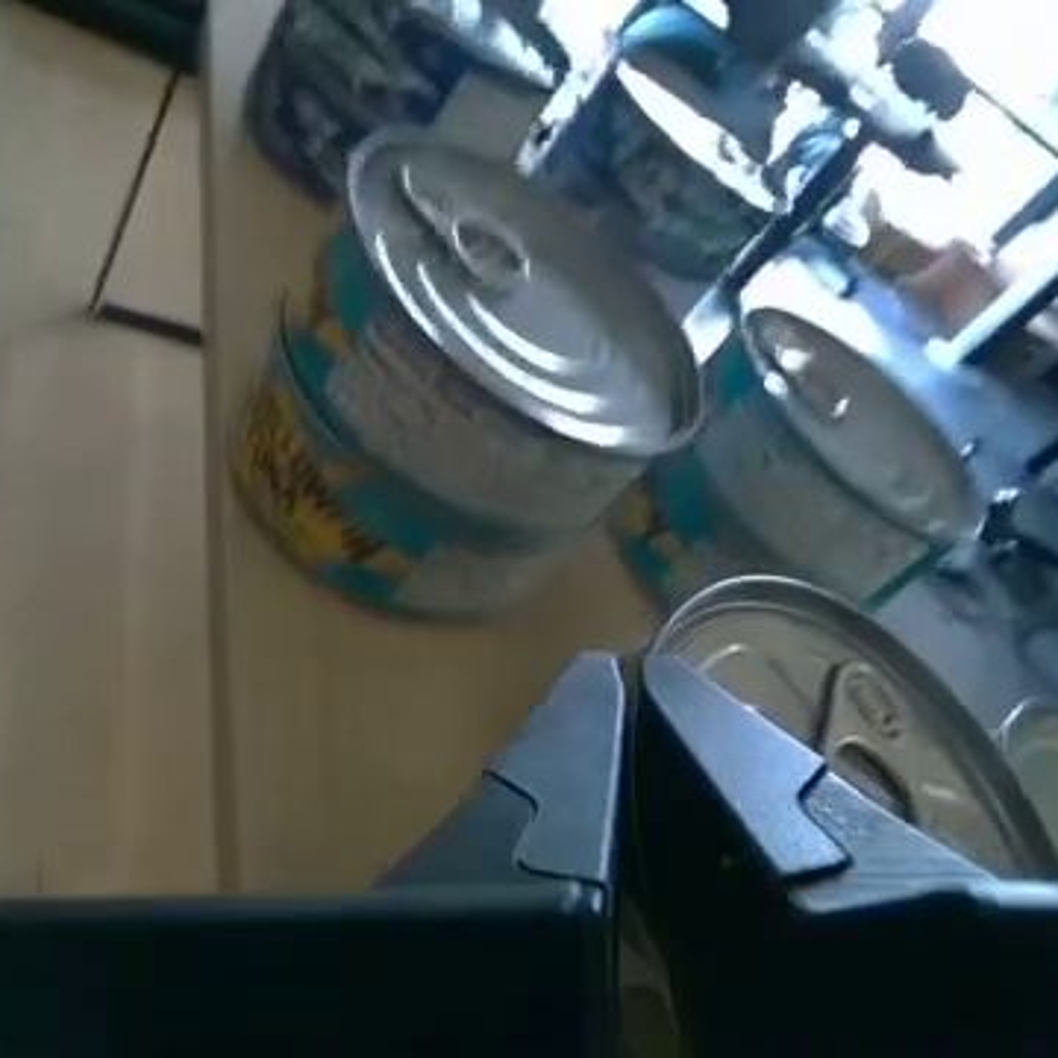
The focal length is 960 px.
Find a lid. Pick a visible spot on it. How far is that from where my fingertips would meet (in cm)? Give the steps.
Where the fingertips would meet: at (639, 693), depth: about 10.9 cm
Lid: at (524, 295), depth: about 19.0 cm
Forward = object depth - fingertip depth = 19.0 - 10.9 = 8.1 cm
Right of the fingertips: about -1.5 cm
Down from the fingertips: about -6.5 cm
Straight-line distance = sqrt(forward^2 + right^2 + down^2) = sqrt(8.1^2 + (-1.5)^2 + (-6.5)^2) = 10.5 cm
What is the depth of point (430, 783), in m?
0.185
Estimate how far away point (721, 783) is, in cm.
7.3
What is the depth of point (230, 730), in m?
0.170
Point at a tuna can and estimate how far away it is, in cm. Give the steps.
Position in the image: (492, 354)
Edge pixels: (331, 238), (656, 455)
Size in pixels = sqrt((656 - 331)^2 + (455 - 238)^2) = 391 px
Real size: about 7.2 cm
Depth = focal length * real size / size in pixels = 960 * 7.2 / 391 = 17.7 cm
